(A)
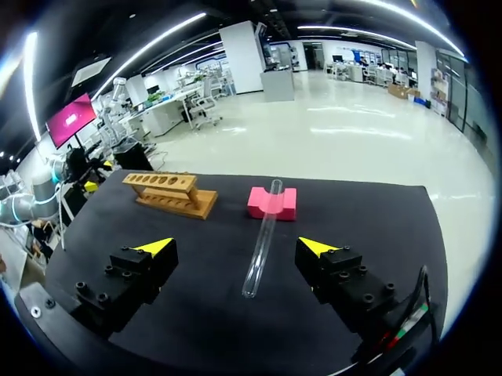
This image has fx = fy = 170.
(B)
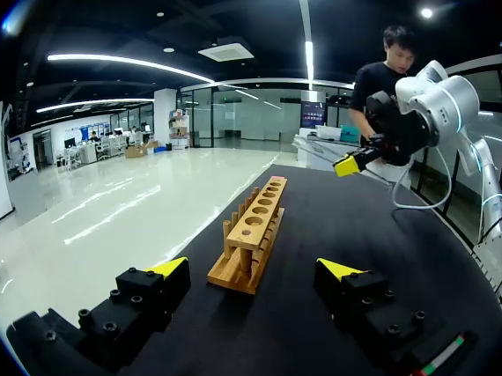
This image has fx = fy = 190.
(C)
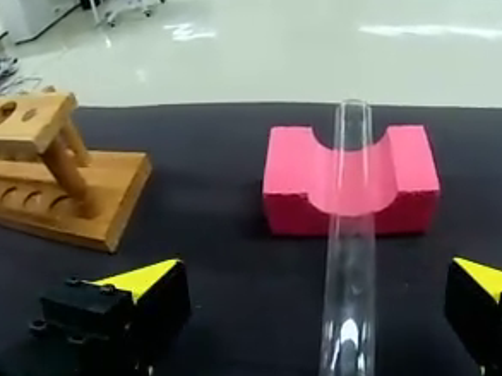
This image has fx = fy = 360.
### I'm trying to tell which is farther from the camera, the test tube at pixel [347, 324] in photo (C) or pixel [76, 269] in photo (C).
Pixel [76, 269] in photo (C)

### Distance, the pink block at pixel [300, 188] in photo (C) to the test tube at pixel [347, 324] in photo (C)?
Approx. 6.3 cm

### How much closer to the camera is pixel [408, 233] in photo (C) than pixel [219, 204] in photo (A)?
16.7 cm

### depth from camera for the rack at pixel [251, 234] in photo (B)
Approx. 21.0 cm

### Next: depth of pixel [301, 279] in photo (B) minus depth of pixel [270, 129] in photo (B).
Approx. -577.3 cm

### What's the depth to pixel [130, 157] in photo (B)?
Approx. 531.1 cm

